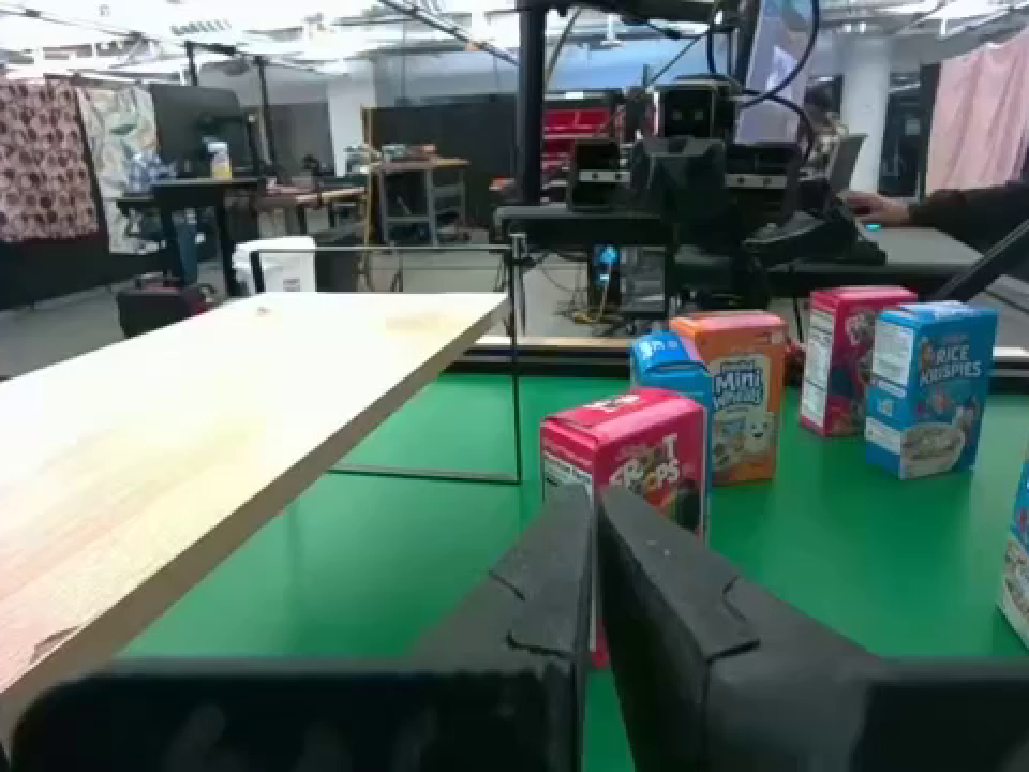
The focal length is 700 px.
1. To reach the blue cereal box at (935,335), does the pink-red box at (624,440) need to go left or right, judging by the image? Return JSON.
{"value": "right"}
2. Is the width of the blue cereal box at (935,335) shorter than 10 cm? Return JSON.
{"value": true}
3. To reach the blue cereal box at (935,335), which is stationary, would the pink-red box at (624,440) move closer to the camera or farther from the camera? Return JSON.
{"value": "farther"}
